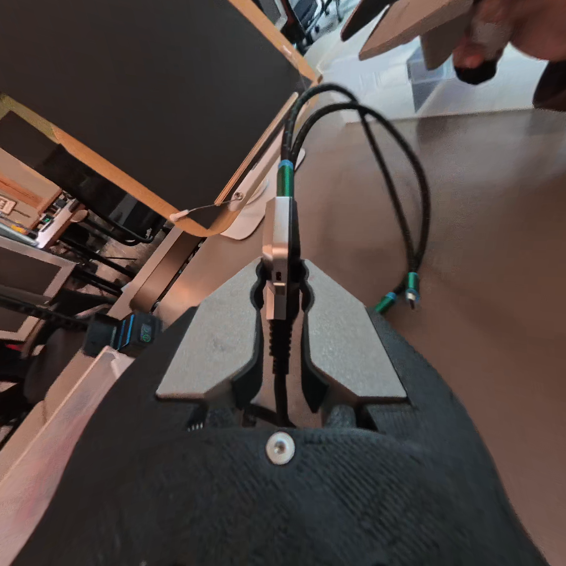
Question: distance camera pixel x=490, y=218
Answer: approximately 23.7 cm

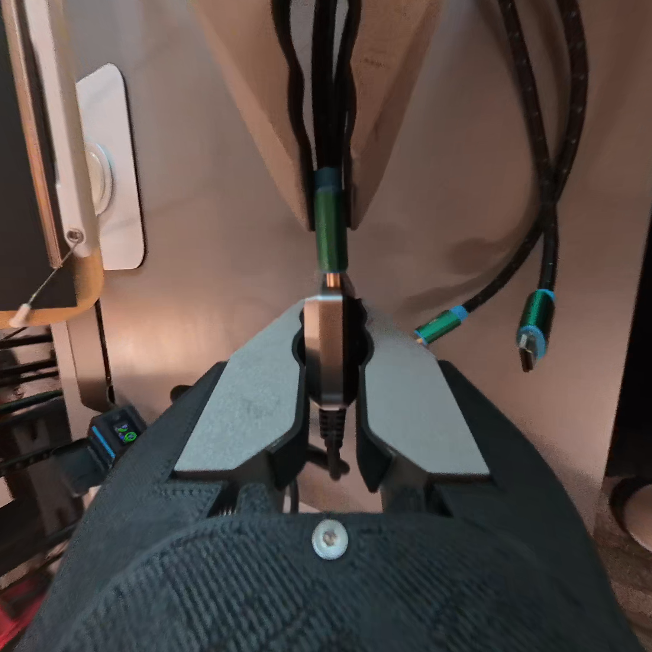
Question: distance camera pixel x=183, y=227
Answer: approximately 33.8 cm

